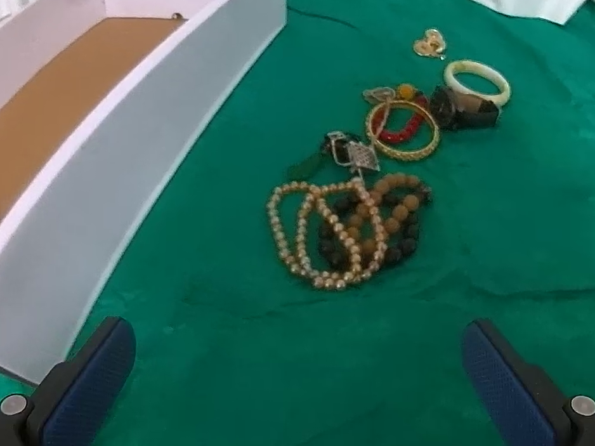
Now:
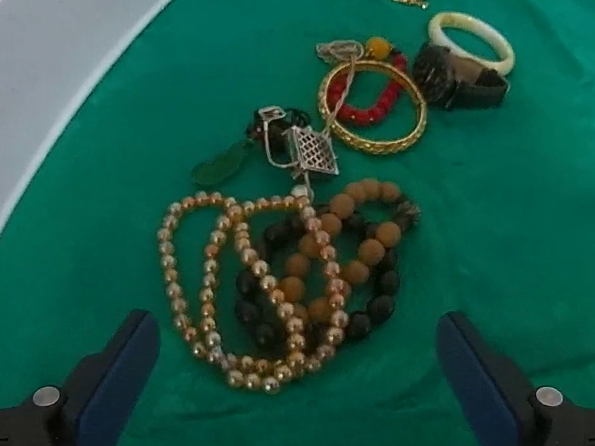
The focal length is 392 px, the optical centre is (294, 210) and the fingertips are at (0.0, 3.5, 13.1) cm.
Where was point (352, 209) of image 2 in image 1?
[388, 189]
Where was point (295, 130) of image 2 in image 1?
[351, 143]
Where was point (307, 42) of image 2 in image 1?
[357, 89]
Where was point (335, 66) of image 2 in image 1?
[376, 105]
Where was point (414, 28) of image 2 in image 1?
[433, 74]
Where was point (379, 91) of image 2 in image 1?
[406, 120]
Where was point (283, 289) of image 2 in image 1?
[347, 232]
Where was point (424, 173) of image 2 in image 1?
[437, 171]
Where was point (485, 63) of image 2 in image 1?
[484, 96]
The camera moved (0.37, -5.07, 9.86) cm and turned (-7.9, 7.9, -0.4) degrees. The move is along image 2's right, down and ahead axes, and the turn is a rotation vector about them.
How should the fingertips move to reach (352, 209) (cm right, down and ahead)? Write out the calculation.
In image 1: (388, 189)
Lens distortion: small
Without the rotation = (388, 189) rotated by (7.9, -7.9, 0.4) degrees = (334, 136)
Disparity in y = 136 − 209 = -73 px
Pixels from centre = 136 − 210 = -74 px
Depth = (focal length × move down − pixels from centre × move ahead) ÷ disparity = (392 × (-5.07) − (-74) × 9.86) ÷ (-73) = (-1987.44 − (-729.64)) ÷ (-73) = -1257.8 ÷ (-73) = 17.2 cm
Right of the camera = (x − centre x) × depth ÷ focal length = (352 − 294) × 17.2 ÷ 392 = 2.5 cm
Down from the camera = (y − centre y) × depth ÷ focal length = (209 − 210) × 17.2 ÷ 392 = 0.0 cm
Offset = (right, down, depth) − fingertips = (2.5, 0.0, 17.2) − (0.0, 3.5, 13.1) = (2.5, -3.5, 4.1) cm
Between the fingers? no
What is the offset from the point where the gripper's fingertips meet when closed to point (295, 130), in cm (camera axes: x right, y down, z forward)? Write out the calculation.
In image 1: (351, 143)
Lens distortion: small
Without the rotation = (351, 143) rotated by (7.9, -7.9, 0.4) degrees = (298, 87)
Disparity in y = 87 − 130 = -43 px
Pixels from centre = 87 − 210 = -123 px
Depth = (focal length × move down − pixels from centre × move ahead) ÷ disparity = (392 × (-5.07) − (-123) × 9.86) ÷ (-43) = (-1987.44 − (-1212.78)) ÷ (-43) = -774.66 ÷ (-43) = 18.0 cm
Right of the camera = (x − centre x) × depth ÷ focal length = (295 − 294) × 18.0 ÷ 392 = 0.0 cm
Down from the camera = (y − centre y) × depth ÷ focal length = (130 − 210) × 18.0 ÷ 392 = -3.7 cm
Offset = (right, down, depth) − fingertips = (0.0, -3.7, 18.0) − (0.0, 3.5, 13.1) = (0.0, -7.2, 4.9) cm
Between the fingers? no
